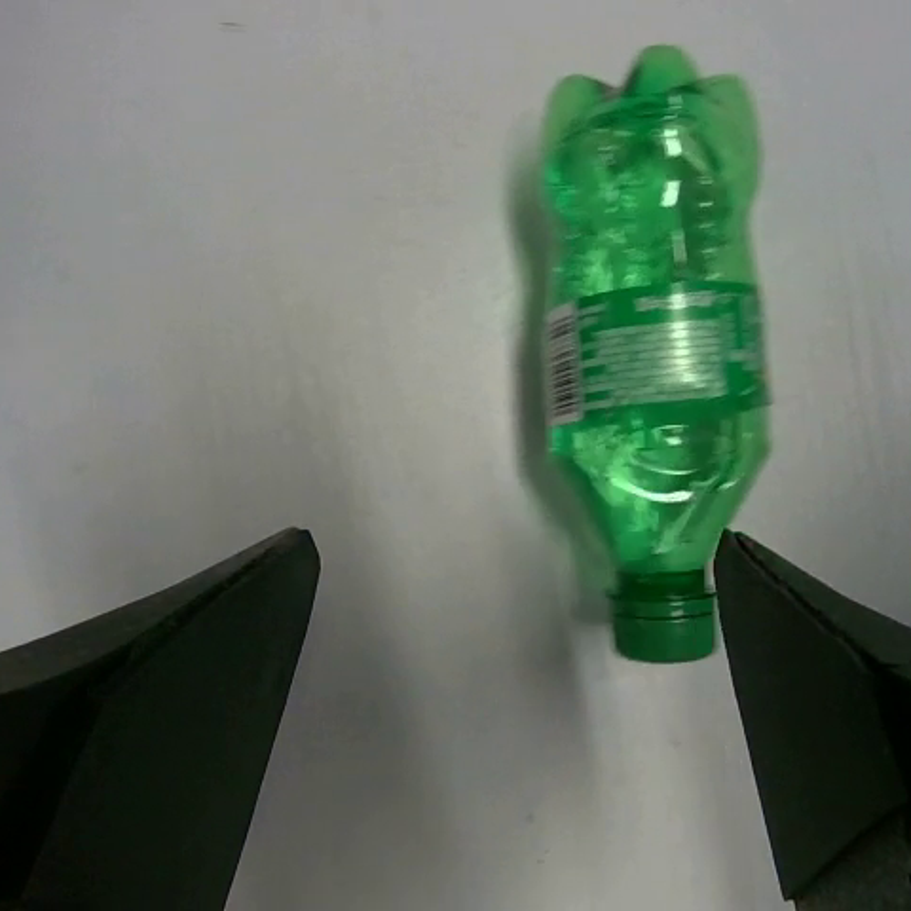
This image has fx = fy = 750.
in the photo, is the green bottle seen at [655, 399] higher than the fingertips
Yes
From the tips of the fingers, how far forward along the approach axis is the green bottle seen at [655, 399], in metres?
0.046 metres
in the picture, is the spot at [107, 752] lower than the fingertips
Yes
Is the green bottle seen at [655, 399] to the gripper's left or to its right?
Right
